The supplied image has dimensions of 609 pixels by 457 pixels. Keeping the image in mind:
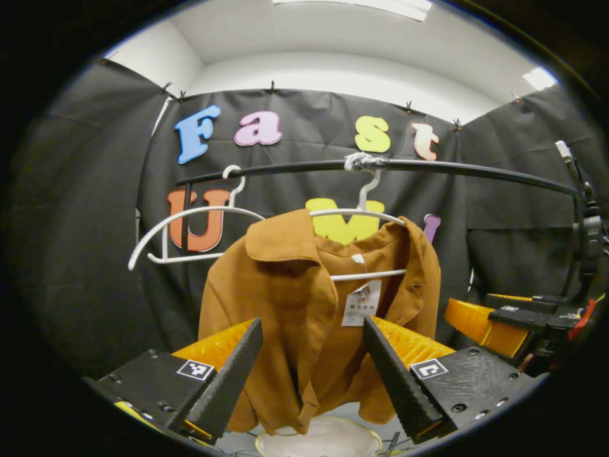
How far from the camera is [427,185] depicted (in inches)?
30.38

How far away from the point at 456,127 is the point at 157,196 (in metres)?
1.561

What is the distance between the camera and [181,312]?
732 millimetres

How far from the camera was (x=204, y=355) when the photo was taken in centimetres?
7.6

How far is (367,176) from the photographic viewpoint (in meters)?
0.777

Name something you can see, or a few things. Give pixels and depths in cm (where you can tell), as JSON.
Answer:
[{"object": "bare hanger", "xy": [202, 210]}, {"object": "black rail", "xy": [449, 168], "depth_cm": 19.2}, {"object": "shirt", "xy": [297, 317], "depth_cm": 20.5}, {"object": "white hanger", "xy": [363, 212]}, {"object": "hamper", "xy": [322, 439]}]

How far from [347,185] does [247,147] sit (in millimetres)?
443

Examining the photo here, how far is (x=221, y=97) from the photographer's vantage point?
76.9 cm

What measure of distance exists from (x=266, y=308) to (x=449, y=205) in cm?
92.4

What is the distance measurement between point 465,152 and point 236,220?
3.733 feet

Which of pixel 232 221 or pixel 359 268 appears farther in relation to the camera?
pixel 232 221

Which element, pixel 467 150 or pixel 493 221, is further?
pixel 467 150

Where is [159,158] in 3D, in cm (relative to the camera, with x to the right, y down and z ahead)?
(-69.2, -37.5, 73.0)

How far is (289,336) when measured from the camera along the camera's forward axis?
0.672ft

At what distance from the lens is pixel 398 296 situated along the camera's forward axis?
0.251 m

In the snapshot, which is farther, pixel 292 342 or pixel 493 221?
pixel 493 221

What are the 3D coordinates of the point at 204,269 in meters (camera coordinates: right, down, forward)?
(-0.395, 0.178, 0.725)

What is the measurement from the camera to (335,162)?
0.255m
